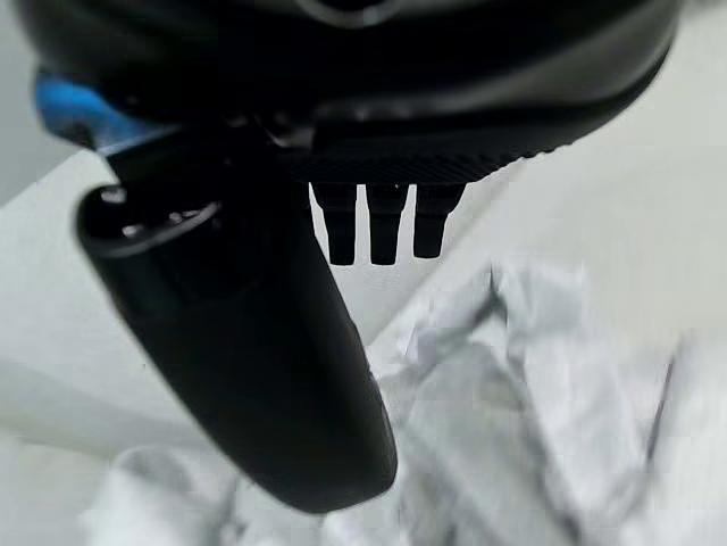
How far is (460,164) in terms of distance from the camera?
2.46 inches

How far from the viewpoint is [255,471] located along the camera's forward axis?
0.077 m

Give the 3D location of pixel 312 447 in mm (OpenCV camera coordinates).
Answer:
(-11, 35, 74)

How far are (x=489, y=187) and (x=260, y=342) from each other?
1.574ft

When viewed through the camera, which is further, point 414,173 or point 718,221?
point 718,221

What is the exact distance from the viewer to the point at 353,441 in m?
0.077

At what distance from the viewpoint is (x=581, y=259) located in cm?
32.5

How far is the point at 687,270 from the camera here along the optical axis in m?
0.255

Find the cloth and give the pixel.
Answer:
(535,387)

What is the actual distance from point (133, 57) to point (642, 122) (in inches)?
23.24

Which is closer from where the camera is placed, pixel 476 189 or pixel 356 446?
pixel 356 446

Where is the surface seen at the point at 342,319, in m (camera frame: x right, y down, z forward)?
(-0.004, 0.007, 0.073)

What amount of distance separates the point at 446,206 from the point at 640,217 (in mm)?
299

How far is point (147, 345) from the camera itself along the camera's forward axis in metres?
0.060

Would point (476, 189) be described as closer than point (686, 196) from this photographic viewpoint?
No

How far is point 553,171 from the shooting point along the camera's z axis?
47.9 cm

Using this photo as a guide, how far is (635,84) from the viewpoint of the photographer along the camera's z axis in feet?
0.160

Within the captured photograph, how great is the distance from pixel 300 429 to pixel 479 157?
0.207ft
